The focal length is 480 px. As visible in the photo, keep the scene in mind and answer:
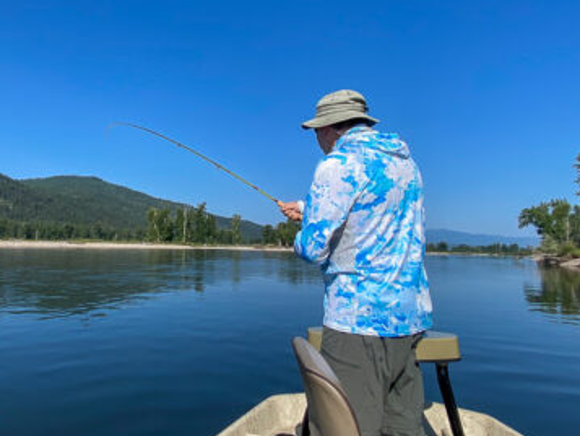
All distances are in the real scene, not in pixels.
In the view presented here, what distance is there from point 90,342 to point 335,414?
11.4 meters

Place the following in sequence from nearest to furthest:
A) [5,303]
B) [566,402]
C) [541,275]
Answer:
[566,402] < [5,303] < [541,275]

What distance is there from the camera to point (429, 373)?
11242mm

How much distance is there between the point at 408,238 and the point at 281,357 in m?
9.66

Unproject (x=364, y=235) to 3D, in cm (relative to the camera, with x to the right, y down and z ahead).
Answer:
(44, 10, 317)

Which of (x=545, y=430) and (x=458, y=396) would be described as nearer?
(x=545, y=430)

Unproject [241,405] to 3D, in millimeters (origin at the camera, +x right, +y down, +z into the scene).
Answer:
(-896, 3186, 8491)

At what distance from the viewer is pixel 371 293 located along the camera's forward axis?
314cm

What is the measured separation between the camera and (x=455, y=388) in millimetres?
10804

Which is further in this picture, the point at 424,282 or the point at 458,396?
the point at 458,396

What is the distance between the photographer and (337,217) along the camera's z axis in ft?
10.0

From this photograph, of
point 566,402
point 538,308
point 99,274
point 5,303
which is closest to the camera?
point 566,402

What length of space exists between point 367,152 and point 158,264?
49.9 m

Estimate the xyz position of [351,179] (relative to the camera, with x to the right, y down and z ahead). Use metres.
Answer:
(0.35, -0.24, 3.08)

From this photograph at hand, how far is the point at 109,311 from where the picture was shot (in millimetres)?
17089

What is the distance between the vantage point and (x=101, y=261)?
2051 inches

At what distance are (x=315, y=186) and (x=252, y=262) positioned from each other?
6049cm

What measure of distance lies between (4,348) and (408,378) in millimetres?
10797

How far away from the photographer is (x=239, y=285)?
98.0 feet

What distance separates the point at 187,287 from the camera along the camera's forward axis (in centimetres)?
2726

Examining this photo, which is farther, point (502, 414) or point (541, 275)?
point (541, 275)

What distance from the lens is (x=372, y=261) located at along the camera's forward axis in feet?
10.4

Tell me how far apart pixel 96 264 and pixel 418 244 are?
46845 millimetres
